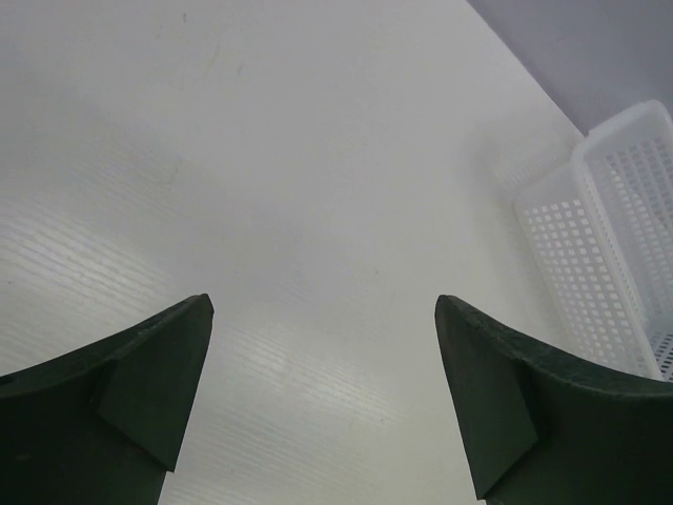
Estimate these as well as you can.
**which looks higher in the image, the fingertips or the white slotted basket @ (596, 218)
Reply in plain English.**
The white slotted basket @ (596, 218) is higher in the image.

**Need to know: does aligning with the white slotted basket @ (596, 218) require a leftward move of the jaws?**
Nope.

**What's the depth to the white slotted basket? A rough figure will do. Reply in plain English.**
Approximately 0.39 m.

